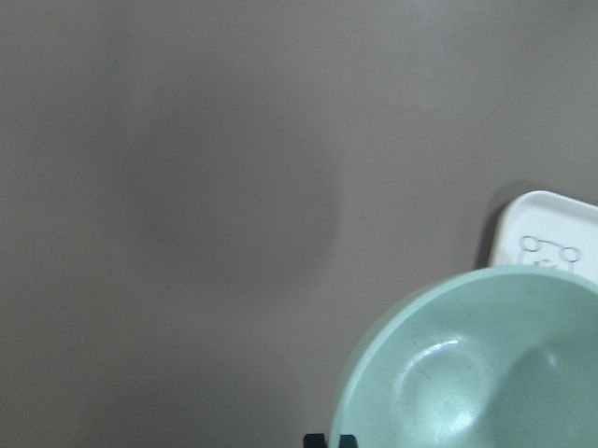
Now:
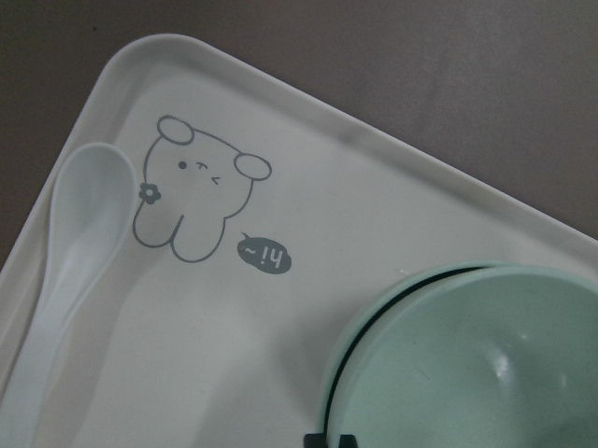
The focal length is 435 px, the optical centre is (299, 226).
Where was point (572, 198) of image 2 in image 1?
out of view
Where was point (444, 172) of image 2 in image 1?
out of view
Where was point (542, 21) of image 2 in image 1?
out of view
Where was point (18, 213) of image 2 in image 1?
hidden
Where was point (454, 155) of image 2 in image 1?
out of view
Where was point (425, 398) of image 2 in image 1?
out of view
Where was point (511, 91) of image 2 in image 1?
out of view
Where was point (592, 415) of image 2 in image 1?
out of view
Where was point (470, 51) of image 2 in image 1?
out of view
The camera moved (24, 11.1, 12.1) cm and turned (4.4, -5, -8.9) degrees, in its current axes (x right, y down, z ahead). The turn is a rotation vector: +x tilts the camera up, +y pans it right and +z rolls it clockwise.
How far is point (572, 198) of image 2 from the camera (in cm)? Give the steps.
Match in image 1: out of view, so can't triangulate
Depth ≈ 24.7 cm
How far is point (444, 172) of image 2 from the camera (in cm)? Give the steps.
Match in image 1: out of view, so can't triangulate
Depth ≈ 22.6 cm
